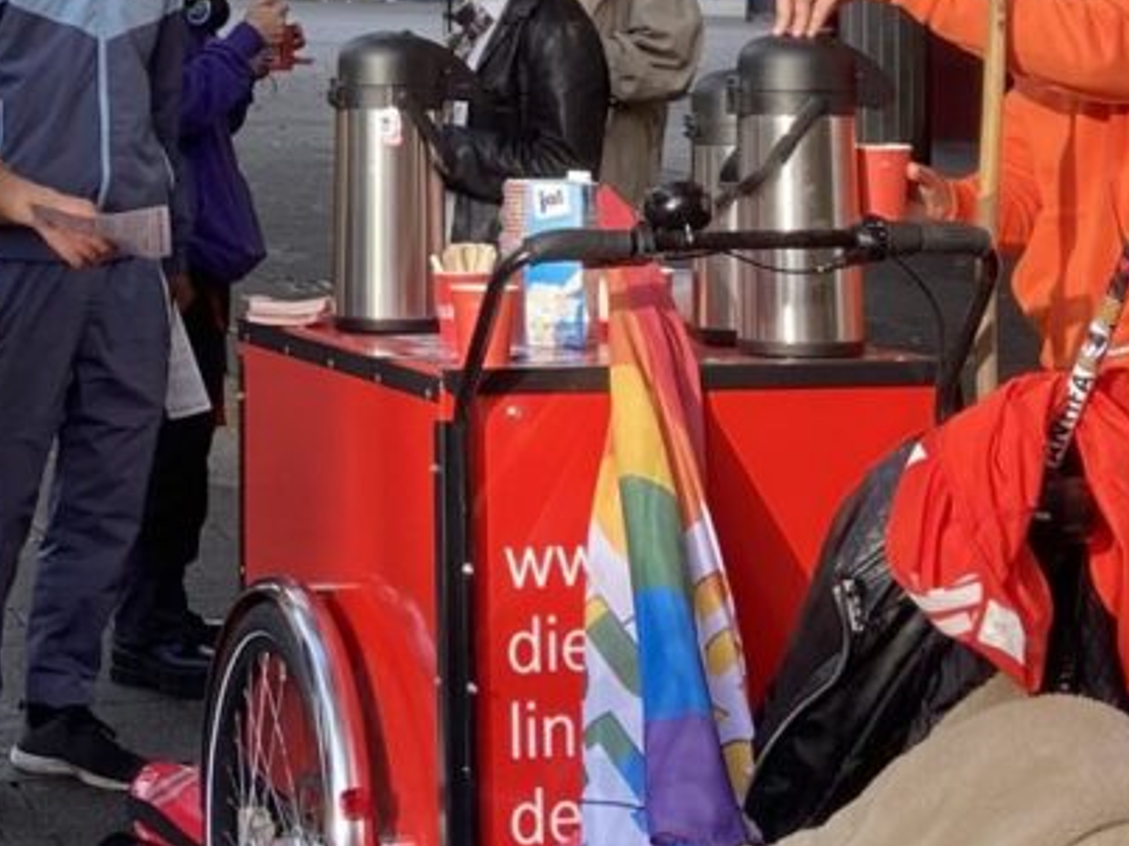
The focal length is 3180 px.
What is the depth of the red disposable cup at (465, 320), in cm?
439.5
